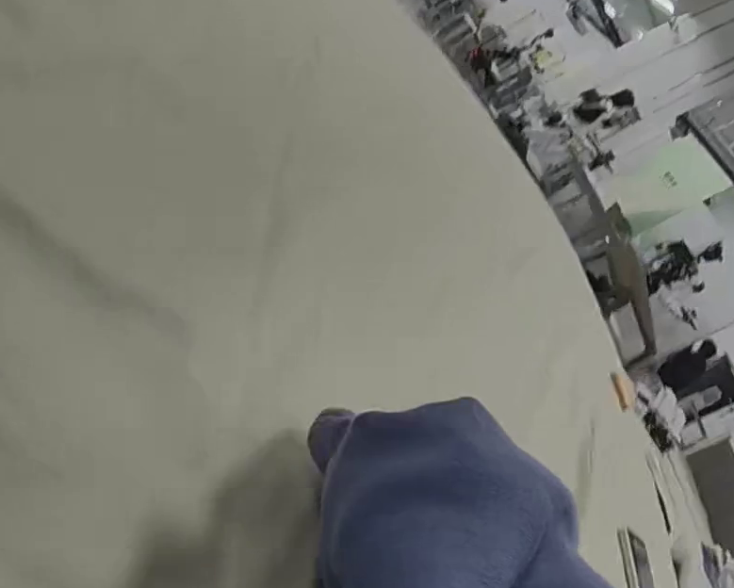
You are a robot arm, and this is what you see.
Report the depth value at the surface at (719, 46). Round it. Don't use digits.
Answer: six hundred seven centimetres
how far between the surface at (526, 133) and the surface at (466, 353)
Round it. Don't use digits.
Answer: five hundred thirty-two centimetres
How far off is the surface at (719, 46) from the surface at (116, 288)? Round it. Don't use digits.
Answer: eight hundred fifty-eight centimetres
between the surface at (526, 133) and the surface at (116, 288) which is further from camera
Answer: the surface at (526, 133)
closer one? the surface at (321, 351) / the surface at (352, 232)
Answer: the surface at (321, 351)
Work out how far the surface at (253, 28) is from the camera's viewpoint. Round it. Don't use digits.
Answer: thirty-three centimetres
